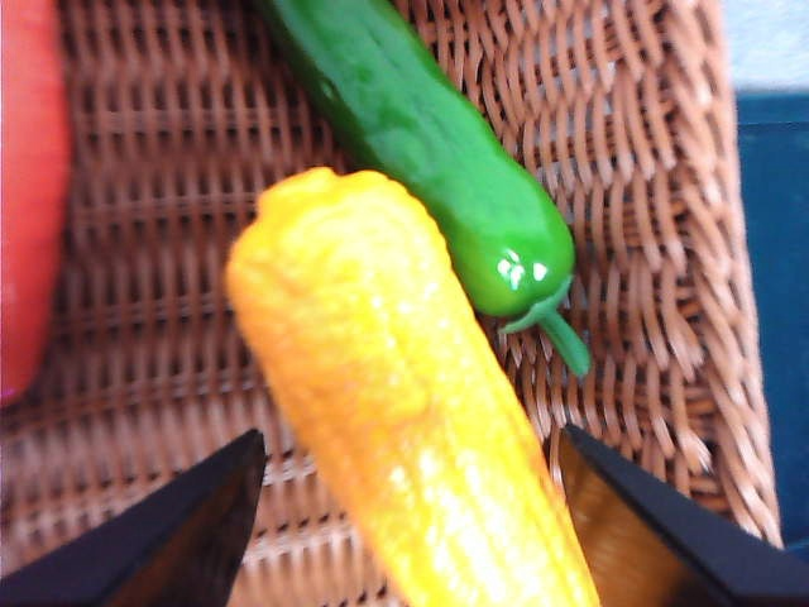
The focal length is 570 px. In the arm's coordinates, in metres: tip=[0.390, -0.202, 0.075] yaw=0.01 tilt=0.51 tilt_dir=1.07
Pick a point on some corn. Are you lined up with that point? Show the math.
Corn: at (393, 417)
Where the gripper would land: (418, 442)
Gap right in the image ≈ -0.008 m
Gap up in the image ≈ 0.006 m
Image right, in the arm's axes = (cos(yaw), sin(yaw)) = (cos(0.01), sin(0.01)) = (1.000, 0.010)
Image up, in the arm's axes = (-sin(yaw), cos(yaw)) = (-0.010, 1.000)
Move = gap right * image right + gap up * image up = -0.008 * (1.000, 0.010) + 0.006 * (-0.010, 1.000) = (-0.008, 0.006) m
Target = tip + move = (0.390, -0.202) + (-0.008, 0.006) = (0.382, -0.196) m
Length of the move = sqrt((-0.008)^2 + 0.006^2) = 0.010 m
Lined up (within 0.02 m)? 0.010 < 0.02, so yes
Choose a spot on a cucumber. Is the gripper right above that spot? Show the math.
Cucumber: at (430, 139)
Where the gripper would land: (418, 442)
Gap right in the image ≈ 0.006 m
Gap up in the image ≈ 0.069 m
Image right, in the arm's axes = (cos(yaw), sin(yaw)) = (cos(0.01), sin(0.01)) = (1.000, 0.010)
Image up, in the arm's axes = (-sin(yaw), cos(yaw)) = (-0.010, 1.000)
Move = gap right * image right + gap up * image up = 0.006 * (1.000, 0.010) + 0.069 * (-0.010, 1.000) = (0.005, 0.069) m
Target = tip + move = (0.390, -0.202) + (0.005, 0.069) = (0.395, -0.133) m
Length of the move = sqrt(0.005^2 + 0.069^2) = 0.069 m
Lined up (within 0.02 m)? 0.069 >= 0.02, so no
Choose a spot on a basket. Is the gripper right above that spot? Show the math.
Basket: at (164, 252)
Where the gripper would land: (418, 442)
Gap right in the image ≈ -0.057 m
Gap up in the image ≈ 0.046 m
Image right, in the arm's axes = (cos(yaw), sin(yaw)) = (cos(0.01), sin(0.01)) = (1.000, 0.010)
Image up, in the arm's axes = (-sin(yaw), cos(yaw)) = (-0.010, 1.000)
Move = gap right * image right + gap up * image up = -0.057 * (1.000, 0.010) + 0.046 * (-0.010, 1.000) = (-0.057, 0.045) m
Target = tip + move = (0.390, -0.202) + (-0.057, 0.045) = (0.333, -0.157) m
Length of the move = sqrt((-0.057)^2 + 0.045^2) = 0.073 m
Lined up (within 0.02 m)? 0.073 >= 0.02, so no
